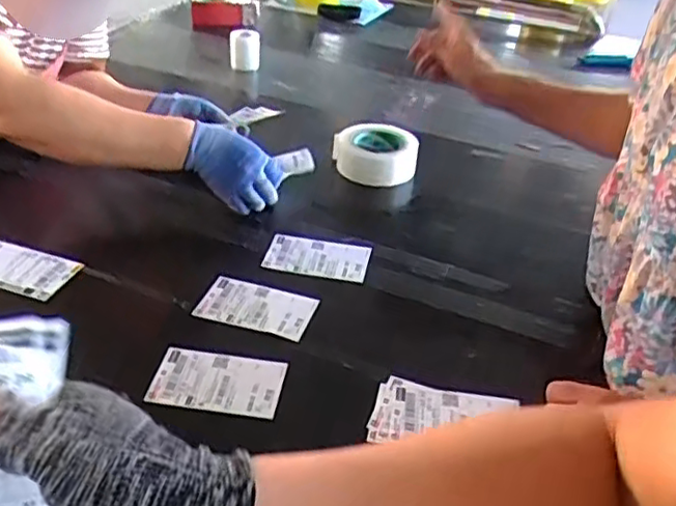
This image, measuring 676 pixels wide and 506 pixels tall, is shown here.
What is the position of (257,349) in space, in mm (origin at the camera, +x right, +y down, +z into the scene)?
(-96, 116, 808)

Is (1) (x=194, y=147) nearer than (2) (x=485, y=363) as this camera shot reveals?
No

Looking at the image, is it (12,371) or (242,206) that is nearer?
(12,371)

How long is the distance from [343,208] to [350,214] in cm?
2.4

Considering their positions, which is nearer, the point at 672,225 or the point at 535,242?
the point at 672,225

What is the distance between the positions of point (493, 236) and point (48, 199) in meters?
0.795

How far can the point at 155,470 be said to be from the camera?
0.255 m

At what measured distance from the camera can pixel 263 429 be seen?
28.17 inches

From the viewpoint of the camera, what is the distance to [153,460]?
25.7 centimetres

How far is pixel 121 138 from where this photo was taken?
3.351 ft

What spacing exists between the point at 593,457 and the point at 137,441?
0.714ft

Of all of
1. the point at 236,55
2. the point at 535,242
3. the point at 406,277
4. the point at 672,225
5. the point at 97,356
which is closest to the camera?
the point at 672,225

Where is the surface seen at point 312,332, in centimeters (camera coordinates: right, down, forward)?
(-3.2, 10.0, 85.0)

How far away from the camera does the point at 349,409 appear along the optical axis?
0.739m

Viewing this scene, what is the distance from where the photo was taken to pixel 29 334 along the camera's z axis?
0.979ft

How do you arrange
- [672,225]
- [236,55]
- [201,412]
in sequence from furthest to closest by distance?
1. [236,55]
2. [201,412]
3. [672,225]

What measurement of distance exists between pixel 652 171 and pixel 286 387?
17.50 inches

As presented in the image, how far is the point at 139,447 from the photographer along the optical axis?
25.8 centimetres

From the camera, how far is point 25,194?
1153mm

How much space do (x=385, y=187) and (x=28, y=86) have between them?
2.445 ft

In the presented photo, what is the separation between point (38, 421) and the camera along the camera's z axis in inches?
10.13

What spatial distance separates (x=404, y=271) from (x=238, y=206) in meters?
0.285

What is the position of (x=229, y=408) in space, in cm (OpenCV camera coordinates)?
(-11.6, 16.6, 72.4)
